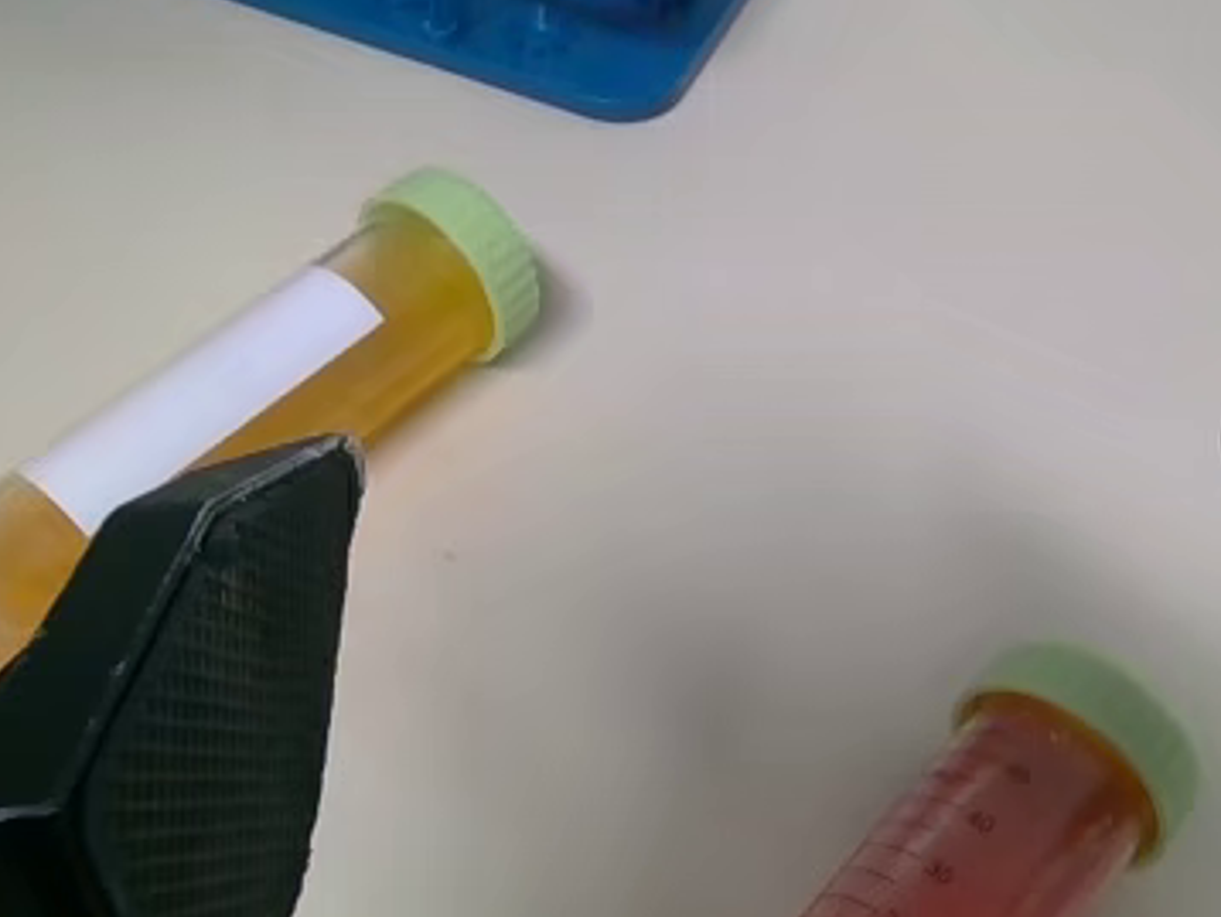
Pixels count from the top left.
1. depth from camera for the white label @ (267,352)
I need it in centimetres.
21.1 cm
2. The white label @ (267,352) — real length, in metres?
0.057 m
